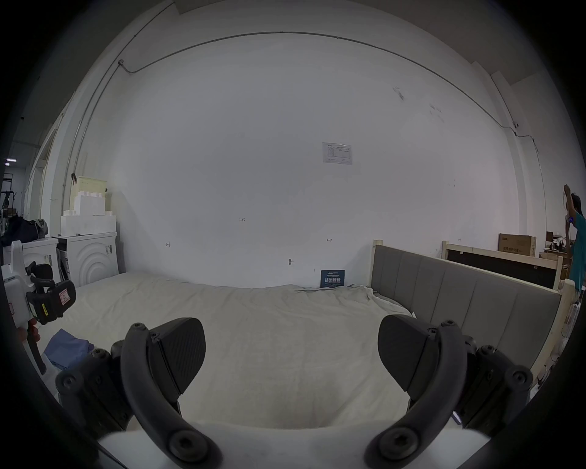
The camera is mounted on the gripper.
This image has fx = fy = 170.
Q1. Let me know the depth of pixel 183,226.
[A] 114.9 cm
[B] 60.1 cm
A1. [A]

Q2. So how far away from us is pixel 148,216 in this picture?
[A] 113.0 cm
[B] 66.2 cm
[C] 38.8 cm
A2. [A]

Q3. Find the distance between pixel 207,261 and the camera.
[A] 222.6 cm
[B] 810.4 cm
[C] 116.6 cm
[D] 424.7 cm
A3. [C]

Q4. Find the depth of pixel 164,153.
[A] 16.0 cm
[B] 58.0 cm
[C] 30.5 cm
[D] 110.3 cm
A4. [D]

